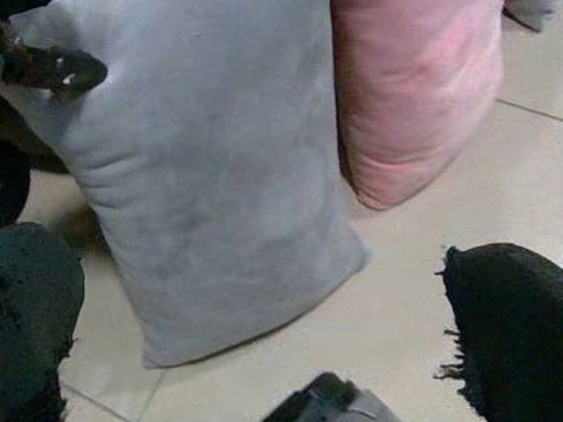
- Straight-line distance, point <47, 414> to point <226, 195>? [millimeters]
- Around 405 millimeters
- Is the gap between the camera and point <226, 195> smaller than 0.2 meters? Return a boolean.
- False
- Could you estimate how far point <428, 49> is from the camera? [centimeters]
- Around 52 centimeters
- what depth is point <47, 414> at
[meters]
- Around 0.08 meters
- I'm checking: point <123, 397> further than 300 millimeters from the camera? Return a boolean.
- True
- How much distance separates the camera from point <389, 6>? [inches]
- Around 19 inches
